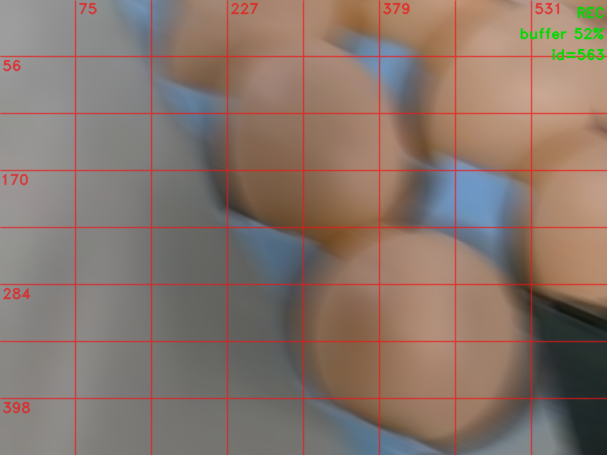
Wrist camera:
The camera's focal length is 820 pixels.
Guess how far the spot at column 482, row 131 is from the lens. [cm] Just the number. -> 18.4
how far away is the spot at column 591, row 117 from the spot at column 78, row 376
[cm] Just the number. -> 12.5
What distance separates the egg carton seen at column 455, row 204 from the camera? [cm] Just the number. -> 17.2
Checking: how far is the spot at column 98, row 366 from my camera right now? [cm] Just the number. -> 17.9
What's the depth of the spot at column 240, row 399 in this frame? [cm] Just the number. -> 17.6
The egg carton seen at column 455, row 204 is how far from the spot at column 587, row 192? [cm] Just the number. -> 2.5
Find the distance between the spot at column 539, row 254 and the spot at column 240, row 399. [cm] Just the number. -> 6.8
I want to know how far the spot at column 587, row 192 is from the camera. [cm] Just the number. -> 16.6
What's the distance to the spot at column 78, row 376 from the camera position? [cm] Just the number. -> 17.7
